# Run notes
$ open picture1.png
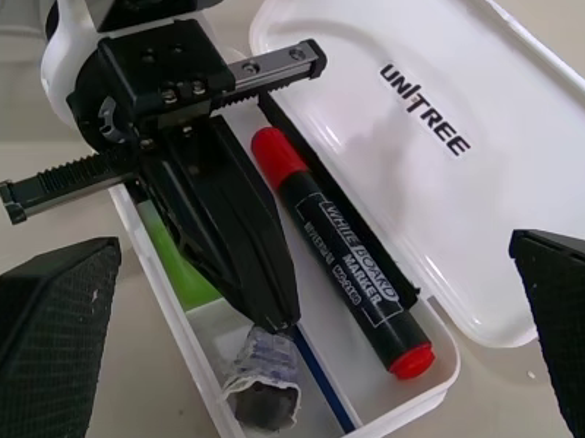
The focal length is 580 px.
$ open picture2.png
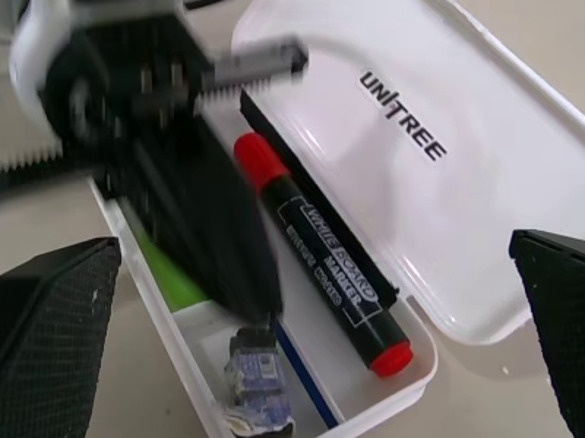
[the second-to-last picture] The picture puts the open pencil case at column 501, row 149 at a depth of 21.1 centimetres.
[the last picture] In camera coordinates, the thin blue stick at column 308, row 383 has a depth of 20.9 centimetres.
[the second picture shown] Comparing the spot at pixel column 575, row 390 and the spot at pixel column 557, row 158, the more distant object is the spot at pixel column 557, row 158.
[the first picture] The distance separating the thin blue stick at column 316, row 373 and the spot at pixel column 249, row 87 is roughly 10.2 centimetres.
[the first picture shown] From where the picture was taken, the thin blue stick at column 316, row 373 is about 20.5 centimetres away.
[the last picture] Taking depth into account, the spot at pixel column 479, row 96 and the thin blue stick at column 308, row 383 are 12.5 centimetres apart.
